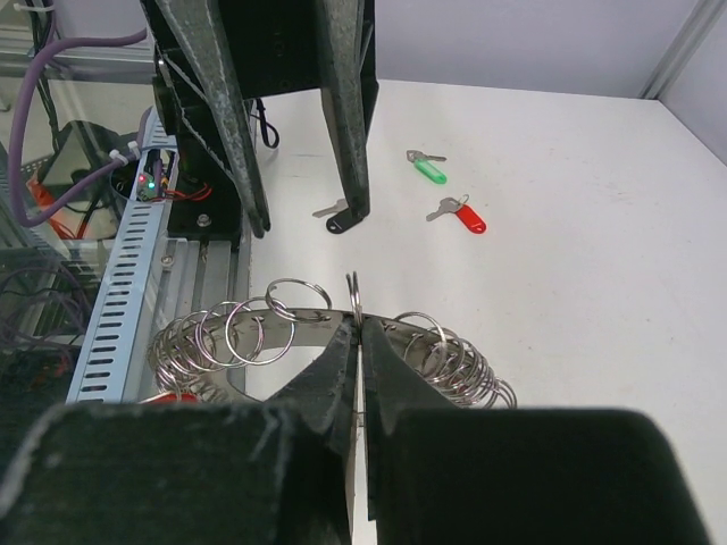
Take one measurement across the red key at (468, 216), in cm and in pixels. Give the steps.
Actual size ≈ 3.9 cm
Endpoints: (460, 207), (482, 232)
Size in pixels = sqrt((482 - 460)^2 + (232 - 207)^2) = 33 px
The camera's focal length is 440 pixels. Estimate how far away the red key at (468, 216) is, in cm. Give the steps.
Distance = focal length * actual size / size in pixels = 440 * 3.9 / 33 = 52.0 cm
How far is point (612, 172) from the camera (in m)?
0.615
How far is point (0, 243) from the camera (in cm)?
92.5
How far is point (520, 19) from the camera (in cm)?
70.6
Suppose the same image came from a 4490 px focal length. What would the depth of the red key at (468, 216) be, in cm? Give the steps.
Distance = focal length * actual size / size in pixels = 4490 * 3.9 / 33 = 530.6 cm
